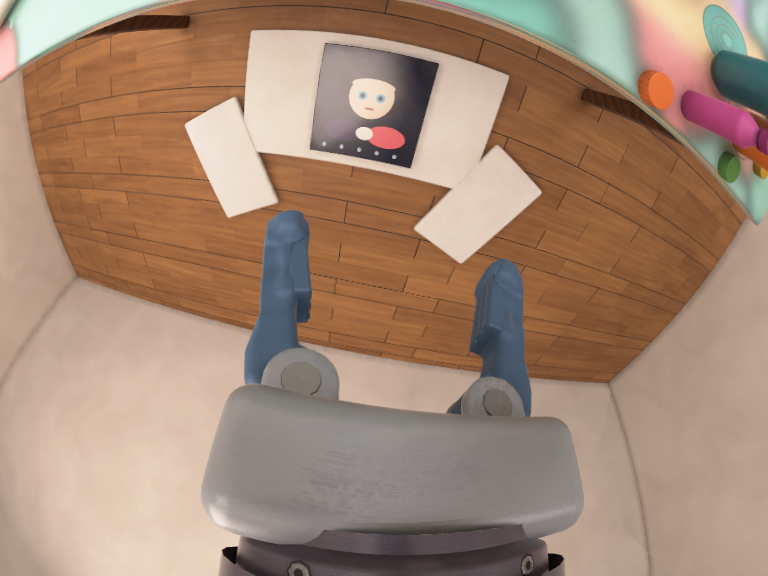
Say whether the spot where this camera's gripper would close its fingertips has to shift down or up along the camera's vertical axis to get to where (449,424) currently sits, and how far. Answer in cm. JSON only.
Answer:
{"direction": "down", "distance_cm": 3.8}

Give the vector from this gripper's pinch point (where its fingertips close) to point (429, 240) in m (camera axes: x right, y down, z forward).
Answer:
(0.175, -0.175, 1.053)

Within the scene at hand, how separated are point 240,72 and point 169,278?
1246 millimetres

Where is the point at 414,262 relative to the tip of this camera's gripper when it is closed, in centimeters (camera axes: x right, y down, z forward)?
(12.5, -9.6, 115.9)

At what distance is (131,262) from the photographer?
4.582 ft

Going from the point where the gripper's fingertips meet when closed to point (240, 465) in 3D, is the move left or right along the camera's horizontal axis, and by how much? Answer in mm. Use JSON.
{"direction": "left", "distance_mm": 27}

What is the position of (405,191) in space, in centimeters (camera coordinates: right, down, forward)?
(7.9, -35.6, 106.5)

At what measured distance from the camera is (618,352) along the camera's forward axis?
1646 mm

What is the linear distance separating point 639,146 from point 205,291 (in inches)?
88.08

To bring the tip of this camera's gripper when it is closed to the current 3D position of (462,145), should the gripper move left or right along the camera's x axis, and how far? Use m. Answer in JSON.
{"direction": "right", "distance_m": 0.259}

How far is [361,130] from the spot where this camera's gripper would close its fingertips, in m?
0.927

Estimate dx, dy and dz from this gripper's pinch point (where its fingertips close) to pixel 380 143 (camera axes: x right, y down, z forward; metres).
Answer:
(-0.018, -0.469, 0.800)

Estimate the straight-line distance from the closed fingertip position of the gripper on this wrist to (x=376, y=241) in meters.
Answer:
1.116

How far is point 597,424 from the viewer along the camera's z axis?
162.4 cm

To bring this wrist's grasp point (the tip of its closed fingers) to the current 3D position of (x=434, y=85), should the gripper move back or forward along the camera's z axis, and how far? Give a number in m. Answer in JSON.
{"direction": "forward", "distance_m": 0.661}

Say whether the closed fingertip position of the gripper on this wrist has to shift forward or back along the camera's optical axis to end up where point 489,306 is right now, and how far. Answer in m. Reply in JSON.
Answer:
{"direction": "back", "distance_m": 0.021}

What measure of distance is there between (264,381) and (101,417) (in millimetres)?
1894

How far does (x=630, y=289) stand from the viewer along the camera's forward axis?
127.0 centimetres

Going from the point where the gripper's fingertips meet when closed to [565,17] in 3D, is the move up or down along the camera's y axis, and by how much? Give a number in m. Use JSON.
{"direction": "up", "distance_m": 0.234}

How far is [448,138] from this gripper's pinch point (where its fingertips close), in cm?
94.0
